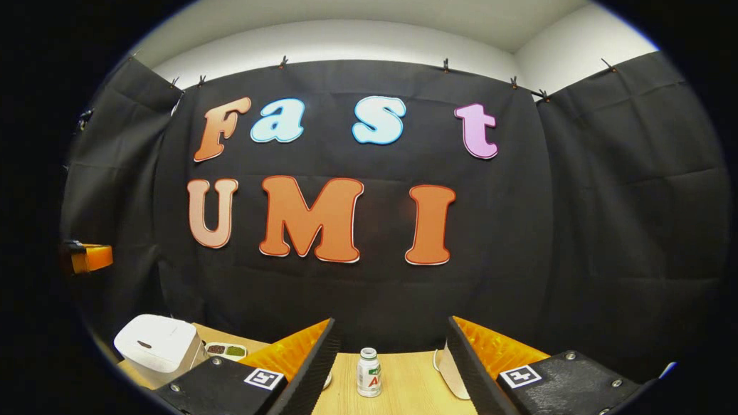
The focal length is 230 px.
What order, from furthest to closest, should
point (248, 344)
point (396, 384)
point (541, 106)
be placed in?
point (541, 106), point (248, 344), point (396, 384)

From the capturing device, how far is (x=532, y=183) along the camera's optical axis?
78.1 cm

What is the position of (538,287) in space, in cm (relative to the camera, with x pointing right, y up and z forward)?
(70.6, -37.7, 71.0)

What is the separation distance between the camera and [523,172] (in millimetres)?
789

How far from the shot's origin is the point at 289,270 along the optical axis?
0.726 m

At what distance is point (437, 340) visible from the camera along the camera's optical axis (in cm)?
69.3

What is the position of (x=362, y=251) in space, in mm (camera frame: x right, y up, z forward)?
(-22, -164, 741)

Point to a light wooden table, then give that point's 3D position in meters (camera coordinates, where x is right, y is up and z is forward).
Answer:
[403,393], at (0.073, -0.546, 0.401)

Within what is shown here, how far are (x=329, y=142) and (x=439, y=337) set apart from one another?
0.912 m

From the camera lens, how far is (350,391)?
41.2 centimetres

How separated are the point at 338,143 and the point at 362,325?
0.736 metres

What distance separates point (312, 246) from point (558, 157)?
43.91 inches

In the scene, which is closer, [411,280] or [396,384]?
[396,384]

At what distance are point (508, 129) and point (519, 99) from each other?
28.1cm

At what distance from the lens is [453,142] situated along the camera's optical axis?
802 millimetres

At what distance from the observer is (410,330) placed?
701 mm

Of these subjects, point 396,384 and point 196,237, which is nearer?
point 396,384

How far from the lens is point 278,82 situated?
0.789m
